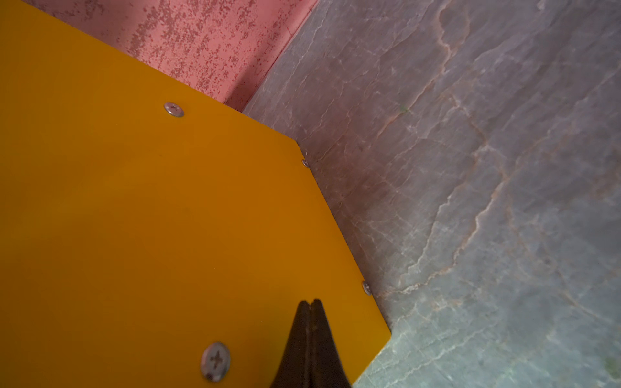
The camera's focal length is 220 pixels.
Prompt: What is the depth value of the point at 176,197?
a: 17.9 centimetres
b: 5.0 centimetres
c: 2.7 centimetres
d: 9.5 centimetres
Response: d

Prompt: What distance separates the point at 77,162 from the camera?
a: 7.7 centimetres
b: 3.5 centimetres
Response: a

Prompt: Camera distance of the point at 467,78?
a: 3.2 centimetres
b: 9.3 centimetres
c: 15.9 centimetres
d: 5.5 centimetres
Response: c

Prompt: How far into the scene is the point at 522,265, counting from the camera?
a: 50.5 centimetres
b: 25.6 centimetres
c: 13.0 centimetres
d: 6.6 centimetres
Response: c

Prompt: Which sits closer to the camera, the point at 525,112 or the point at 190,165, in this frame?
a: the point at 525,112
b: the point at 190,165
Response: b

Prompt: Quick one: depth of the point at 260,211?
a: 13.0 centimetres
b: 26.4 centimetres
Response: a

